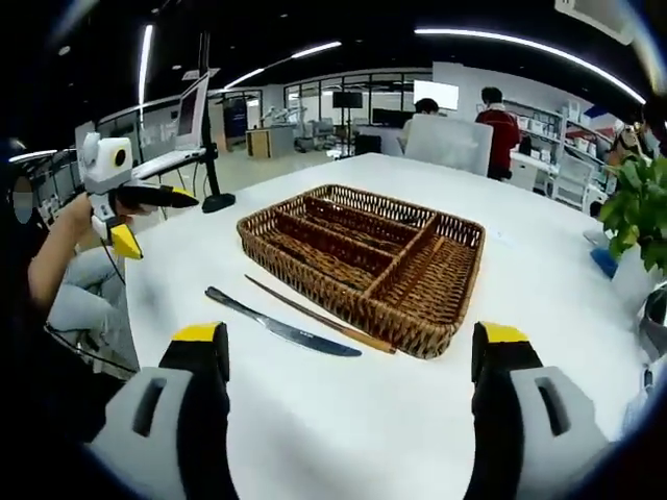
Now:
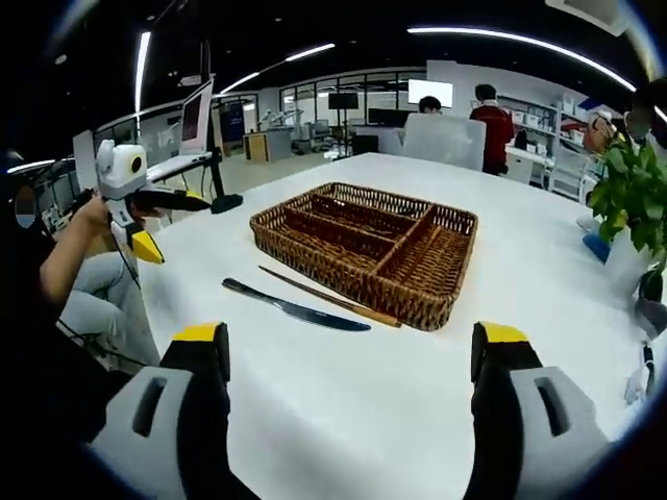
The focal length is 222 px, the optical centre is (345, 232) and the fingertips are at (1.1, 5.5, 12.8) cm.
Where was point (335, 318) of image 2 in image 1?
[323, 340]
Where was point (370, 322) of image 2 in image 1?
[361, 347]
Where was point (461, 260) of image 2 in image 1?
[465, 278]
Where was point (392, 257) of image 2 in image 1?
[389, 275]
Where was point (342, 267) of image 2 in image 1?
[331, 284]
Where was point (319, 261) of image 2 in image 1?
[307, 276]
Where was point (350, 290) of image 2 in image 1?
[341, 309]
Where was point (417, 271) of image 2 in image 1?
[416, 288]
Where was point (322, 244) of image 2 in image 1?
[314, 253]
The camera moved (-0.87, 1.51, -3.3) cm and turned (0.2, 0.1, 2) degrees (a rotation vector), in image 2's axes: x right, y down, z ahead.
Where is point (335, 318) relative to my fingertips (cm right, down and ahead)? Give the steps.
Match in image 1: (323, 340)
Lens distortion: too large to triangulate
Depth ≈ 24.6 cm
Right of the camera ≈ -1.1 cm
Down from the camera ≈ 10.1 cm
Offset = (right, down, depth) - fingertips = (-1.1, 10.1, 24.6) - (1.1, 5.5, 12.8) = (-2.2, 4.6, 11.8) cm
Between the fingers? no
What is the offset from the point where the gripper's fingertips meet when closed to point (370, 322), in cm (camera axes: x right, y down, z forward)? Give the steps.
Match in image 1: (361, 347)
Lens distortion: too large to triangulate
Depth ≈ 23.9 cm
Right of the camera ≈ 2.9 cm
Down from the camera ≈ 10.4 cm
Offset = (right, down, depth) - fingertips = (2.9, 10.4, 23.9) - (1.1, 5.5, 12.8) = (1.8, 4.9, 11.1) cm
Between the fingers? no
